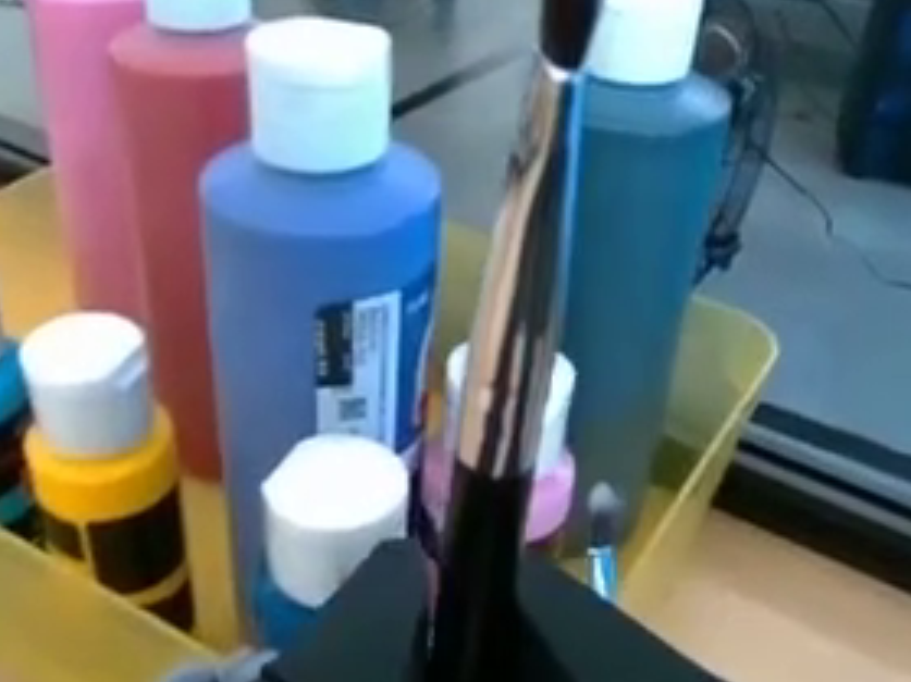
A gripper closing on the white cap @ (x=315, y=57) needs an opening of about 26 mm.
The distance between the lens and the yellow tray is 250 mm.
